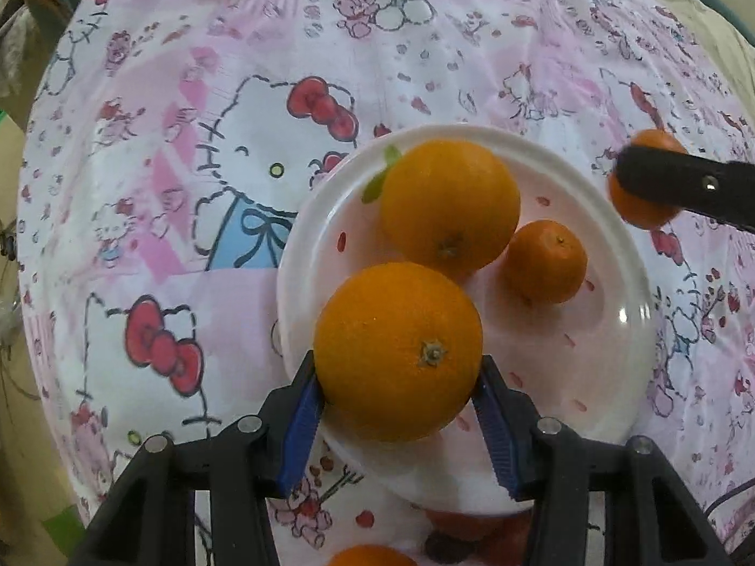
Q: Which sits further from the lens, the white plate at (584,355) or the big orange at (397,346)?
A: the white plate
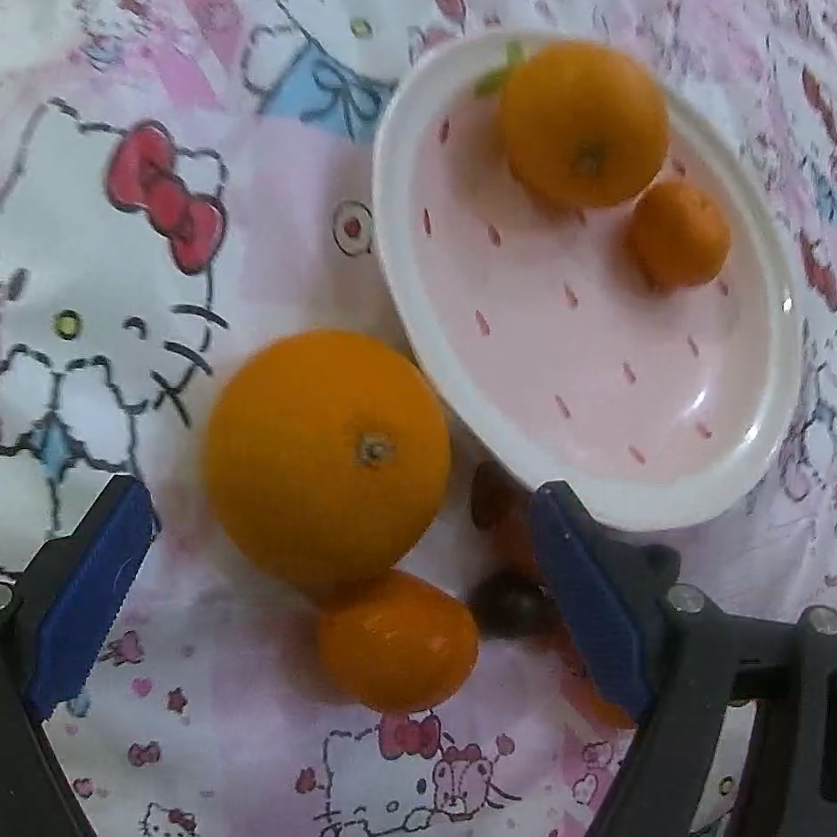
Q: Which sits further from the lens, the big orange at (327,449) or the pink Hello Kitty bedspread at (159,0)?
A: the pink Hello Kitty bedspread
